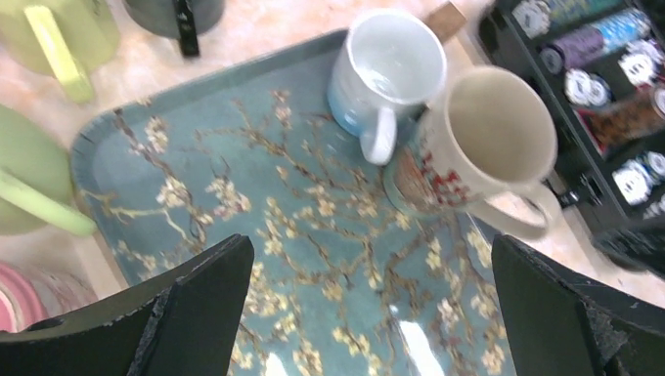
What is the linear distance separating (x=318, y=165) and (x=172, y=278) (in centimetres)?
29.5

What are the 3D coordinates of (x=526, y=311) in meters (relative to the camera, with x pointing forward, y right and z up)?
(0.113, 0.054, -0.034)

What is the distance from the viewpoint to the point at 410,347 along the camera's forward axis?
0.369m

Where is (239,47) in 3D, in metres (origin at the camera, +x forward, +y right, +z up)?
(0.417, -0.089, 0.136)

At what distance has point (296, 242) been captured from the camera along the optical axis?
0.372 metres

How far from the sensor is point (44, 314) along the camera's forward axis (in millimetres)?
230

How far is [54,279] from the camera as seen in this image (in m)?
0.277

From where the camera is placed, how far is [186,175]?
0.368 meters

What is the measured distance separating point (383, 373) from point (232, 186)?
0.208 metres

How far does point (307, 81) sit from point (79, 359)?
1.233ft

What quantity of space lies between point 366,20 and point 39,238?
305 millimetres

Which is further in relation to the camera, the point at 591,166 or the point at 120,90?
the point at 591,166

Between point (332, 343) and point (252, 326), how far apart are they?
6.7 cm

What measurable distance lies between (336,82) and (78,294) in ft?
0.817

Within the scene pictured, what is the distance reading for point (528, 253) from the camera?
0.385 feet

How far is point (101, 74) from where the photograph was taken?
380 mm

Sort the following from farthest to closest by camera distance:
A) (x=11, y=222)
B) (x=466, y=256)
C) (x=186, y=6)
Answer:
(x=466, y=256) > (x=186, y=6) > (x=11, y=222)

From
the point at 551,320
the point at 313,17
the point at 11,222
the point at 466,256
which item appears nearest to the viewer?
the point at 551,320

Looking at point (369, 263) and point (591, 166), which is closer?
point (369, 263)

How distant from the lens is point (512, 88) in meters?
0.307

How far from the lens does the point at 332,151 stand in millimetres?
403

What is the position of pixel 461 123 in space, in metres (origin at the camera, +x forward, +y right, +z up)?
(0.342, 0.107, 0.053)

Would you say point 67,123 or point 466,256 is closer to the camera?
point 67,123
